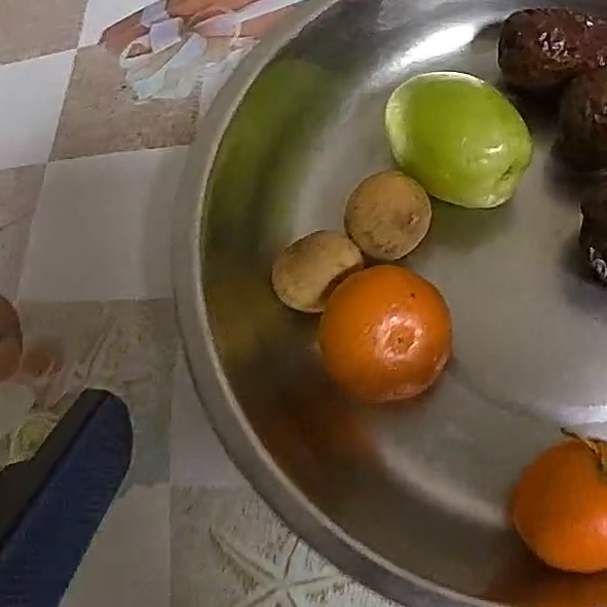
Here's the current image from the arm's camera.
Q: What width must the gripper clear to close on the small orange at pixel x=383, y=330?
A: 35 mm
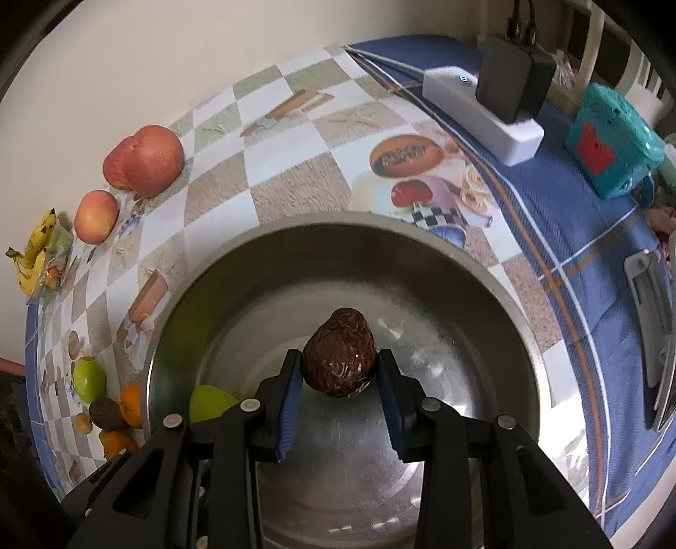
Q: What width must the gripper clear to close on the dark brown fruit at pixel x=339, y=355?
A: 38 mm
